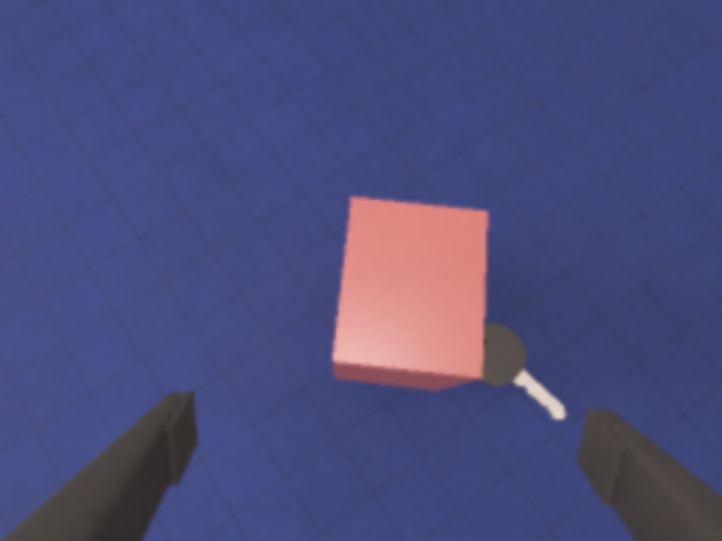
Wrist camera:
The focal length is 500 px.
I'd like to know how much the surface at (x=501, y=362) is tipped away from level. approximately 0 deg
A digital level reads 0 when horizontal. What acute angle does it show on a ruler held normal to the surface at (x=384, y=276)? approximately 90 deg
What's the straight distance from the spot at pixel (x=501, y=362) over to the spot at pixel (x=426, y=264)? approximately 8.8 centimeters
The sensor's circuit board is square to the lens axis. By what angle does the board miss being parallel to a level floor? approximately 17 deg
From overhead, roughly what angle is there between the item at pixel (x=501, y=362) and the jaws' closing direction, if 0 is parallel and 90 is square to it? approximately 51 deg
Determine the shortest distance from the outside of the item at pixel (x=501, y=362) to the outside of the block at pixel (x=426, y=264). approximately 1.1 centimeters
